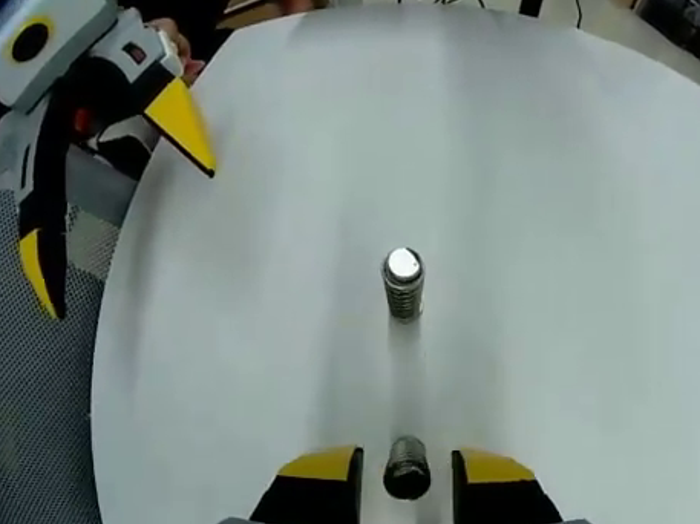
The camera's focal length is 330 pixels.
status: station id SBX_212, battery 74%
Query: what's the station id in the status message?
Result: SBX_212
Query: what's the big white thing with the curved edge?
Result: a table
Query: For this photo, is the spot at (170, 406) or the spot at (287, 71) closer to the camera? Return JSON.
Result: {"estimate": "spot at (170, 406)"}
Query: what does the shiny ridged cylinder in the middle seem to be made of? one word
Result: metal
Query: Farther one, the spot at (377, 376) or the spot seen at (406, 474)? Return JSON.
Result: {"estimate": "spot at (377, 376)"}
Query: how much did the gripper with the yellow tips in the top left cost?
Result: i can't tell its price from a photo.
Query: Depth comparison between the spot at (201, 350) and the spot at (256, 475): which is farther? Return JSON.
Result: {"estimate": "spot at (201, 350)"}
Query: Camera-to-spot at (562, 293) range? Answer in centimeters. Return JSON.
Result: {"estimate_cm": 15.2}
